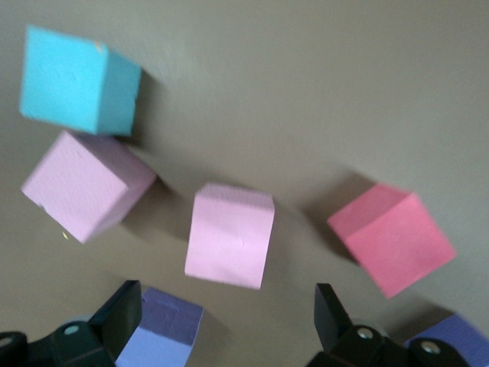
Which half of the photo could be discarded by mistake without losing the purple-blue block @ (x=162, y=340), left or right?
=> right
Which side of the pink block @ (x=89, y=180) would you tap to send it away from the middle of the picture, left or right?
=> right
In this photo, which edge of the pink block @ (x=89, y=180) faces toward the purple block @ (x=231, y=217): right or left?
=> right
